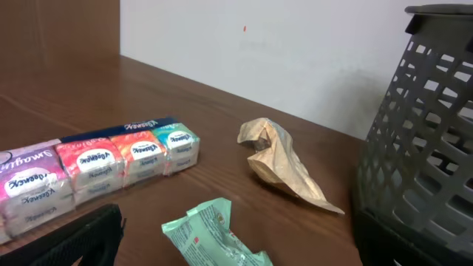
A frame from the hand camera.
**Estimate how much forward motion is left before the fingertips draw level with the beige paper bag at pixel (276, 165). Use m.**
0.217

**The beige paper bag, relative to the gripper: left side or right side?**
right

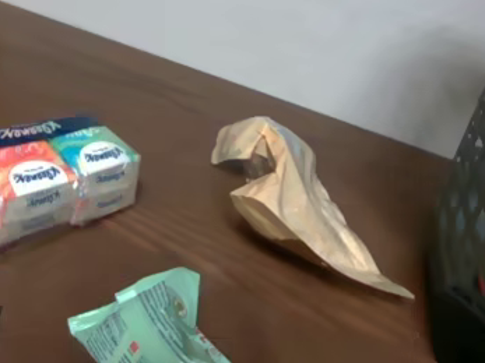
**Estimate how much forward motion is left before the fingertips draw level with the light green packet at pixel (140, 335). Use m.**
0.097

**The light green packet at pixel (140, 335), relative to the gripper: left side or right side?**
left

